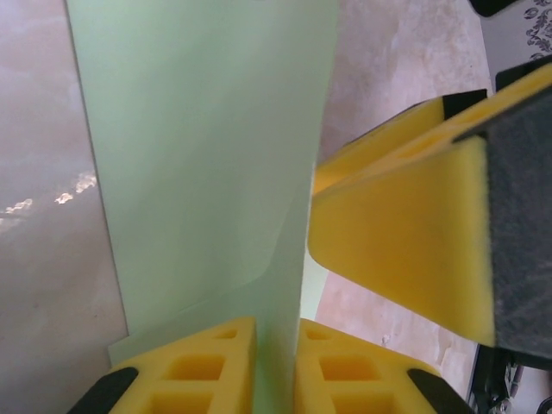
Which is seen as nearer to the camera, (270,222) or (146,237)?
(146,237)

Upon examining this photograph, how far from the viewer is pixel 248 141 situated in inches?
4.52

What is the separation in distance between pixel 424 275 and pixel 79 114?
81 mm

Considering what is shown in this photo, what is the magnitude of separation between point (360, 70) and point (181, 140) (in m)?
0.12

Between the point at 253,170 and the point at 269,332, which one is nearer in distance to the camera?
the point at 269,332

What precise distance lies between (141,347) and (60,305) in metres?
0.02

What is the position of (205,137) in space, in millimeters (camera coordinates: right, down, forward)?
(-20, -22, 103)

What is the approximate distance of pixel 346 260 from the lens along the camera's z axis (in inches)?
2.91

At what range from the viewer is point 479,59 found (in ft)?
1.32

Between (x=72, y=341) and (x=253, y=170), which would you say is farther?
(x=253, y=170)

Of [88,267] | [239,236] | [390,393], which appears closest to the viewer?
[390,393]

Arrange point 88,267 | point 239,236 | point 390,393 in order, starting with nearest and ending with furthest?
point 390,393 → point 88,267 → point 239,236

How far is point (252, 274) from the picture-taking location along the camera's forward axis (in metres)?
0.11

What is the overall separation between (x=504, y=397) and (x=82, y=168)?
394 millimetres

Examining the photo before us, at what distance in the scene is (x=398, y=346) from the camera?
19.3 centimetres

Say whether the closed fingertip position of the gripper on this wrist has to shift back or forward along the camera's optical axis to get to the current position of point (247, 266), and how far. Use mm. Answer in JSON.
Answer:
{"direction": "forward", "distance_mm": 19}

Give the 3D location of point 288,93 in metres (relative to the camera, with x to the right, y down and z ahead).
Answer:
(0.007, -0.045, 0.131)

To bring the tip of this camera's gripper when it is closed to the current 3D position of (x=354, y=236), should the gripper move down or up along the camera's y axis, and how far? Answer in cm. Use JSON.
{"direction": "up", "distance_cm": 2.9}

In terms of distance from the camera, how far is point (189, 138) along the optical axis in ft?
0.33

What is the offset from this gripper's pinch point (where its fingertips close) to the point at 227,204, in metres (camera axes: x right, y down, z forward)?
(-0.014, -0.036, 0.014)

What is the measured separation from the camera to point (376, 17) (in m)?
0.20

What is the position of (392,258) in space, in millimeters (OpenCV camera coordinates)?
(23, 9, 63)

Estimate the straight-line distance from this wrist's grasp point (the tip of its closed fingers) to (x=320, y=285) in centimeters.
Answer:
5.3

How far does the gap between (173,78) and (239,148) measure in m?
0.03

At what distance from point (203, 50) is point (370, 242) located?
7.8 centimetres

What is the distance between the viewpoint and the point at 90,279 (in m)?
0.08

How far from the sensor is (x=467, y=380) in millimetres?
288
